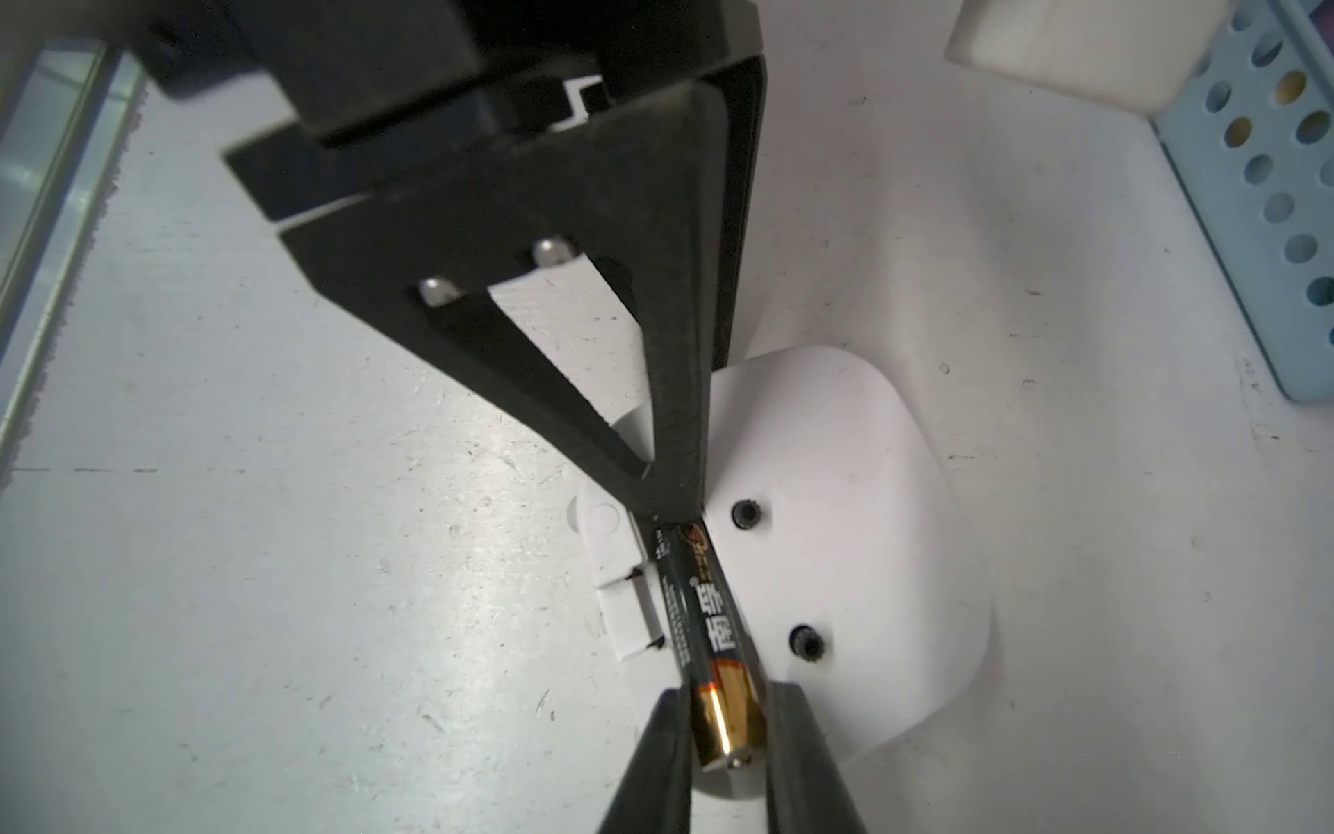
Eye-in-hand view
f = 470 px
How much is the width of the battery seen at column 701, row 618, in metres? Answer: 0.014 metres
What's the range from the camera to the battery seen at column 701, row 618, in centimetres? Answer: 10.3 centimetres
